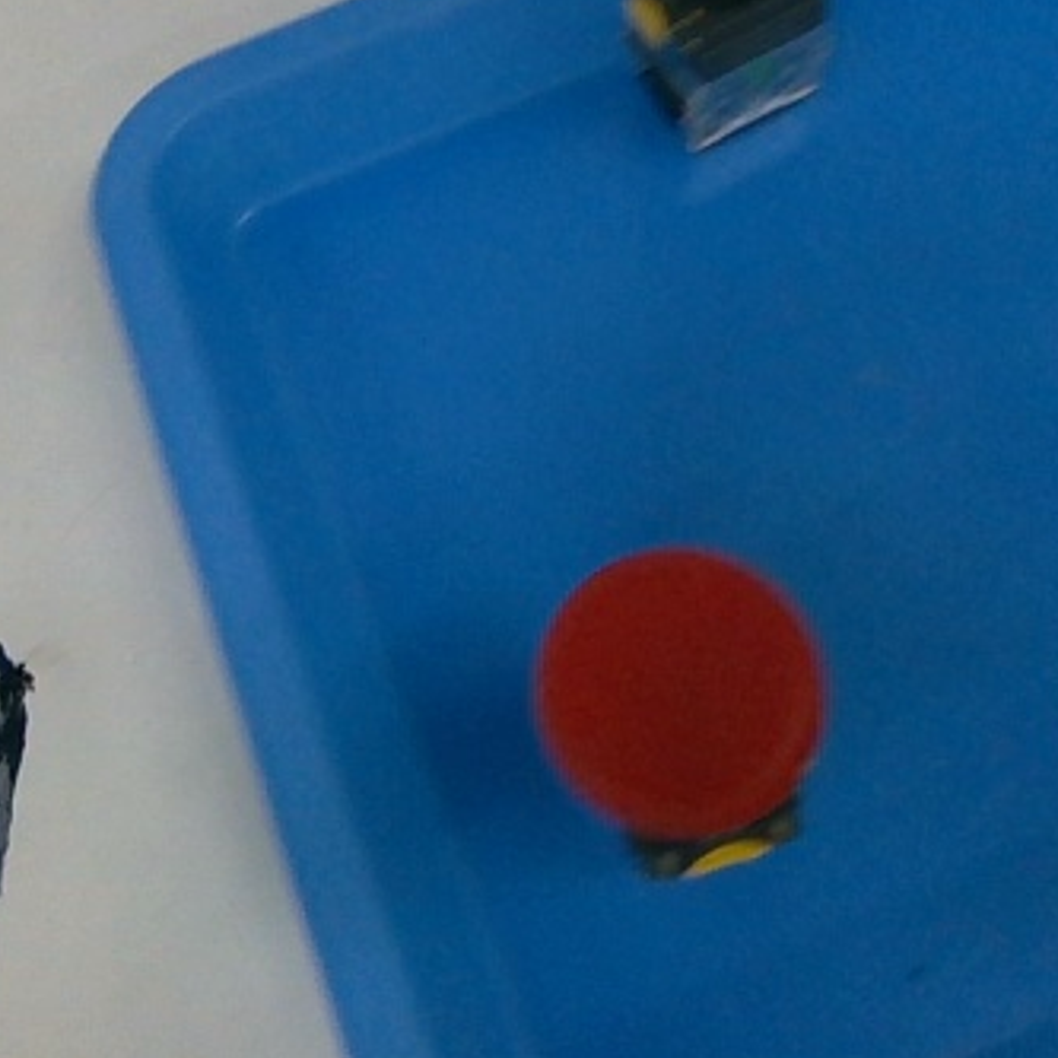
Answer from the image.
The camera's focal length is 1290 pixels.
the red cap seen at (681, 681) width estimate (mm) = 37
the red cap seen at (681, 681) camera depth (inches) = 6.5
